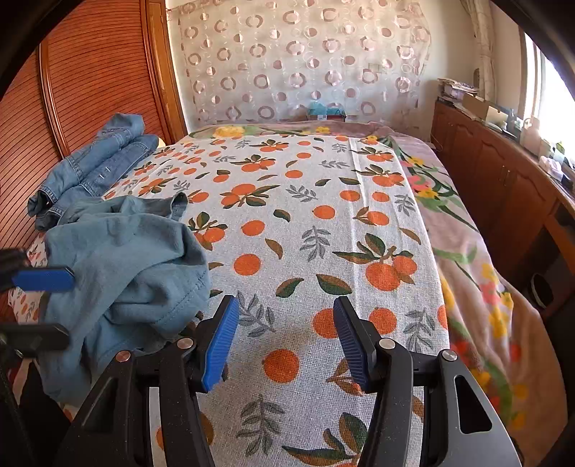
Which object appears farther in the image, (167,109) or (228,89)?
(228,89)

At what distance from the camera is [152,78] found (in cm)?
83.2

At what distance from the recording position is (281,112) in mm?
1756

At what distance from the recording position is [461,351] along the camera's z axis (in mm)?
294

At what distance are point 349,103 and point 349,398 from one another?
6.687ft

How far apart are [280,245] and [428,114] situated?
83.10 inches

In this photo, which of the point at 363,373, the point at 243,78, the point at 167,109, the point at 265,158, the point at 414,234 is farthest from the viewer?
the point at 243,78

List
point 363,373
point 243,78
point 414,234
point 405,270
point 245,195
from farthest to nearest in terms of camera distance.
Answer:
point 243,78 > point 245,195 > point 414,234 > point 405,270 > point 363,373

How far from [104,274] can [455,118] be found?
1.935 metres

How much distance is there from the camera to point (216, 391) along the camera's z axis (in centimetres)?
9.9

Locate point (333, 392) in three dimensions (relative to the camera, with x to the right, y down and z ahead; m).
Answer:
(0.025, 0.077, 0.096)

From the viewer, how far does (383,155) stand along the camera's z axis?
27.6 cm

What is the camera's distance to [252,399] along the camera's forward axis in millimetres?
96

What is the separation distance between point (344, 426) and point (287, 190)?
0.204 m

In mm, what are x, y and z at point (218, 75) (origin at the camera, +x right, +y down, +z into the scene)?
(-622, -1572, 1536)

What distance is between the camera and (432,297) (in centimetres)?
12.7

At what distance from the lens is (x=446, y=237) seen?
0.506 metres

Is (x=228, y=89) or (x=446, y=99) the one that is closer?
(x=446, y=99)

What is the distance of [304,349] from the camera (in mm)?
114

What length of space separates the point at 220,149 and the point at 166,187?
0.389 feet

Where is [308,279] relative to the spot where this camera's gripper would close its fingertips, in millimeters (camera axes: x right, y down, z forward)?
(14, -14, 17)

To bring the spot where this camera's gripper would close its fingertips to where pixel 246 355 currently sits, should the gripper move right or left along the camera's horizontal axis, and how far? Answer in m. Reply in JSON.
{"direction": "left", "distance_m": 0.023}

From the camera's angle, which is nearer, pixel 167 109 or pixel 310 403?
pixel 310 403

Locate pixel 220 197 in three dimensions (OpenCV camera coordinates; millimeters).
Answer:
(-69, -51, 226)

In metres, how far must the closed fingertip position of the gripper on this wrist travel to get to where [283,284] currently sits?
0.020

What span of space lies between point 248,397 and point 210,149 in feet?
1.173

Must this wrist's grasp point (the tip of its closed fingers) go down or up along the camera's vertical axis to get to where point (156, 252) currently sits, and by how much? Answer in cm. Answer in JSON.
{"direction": "up", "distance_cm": 3.2}
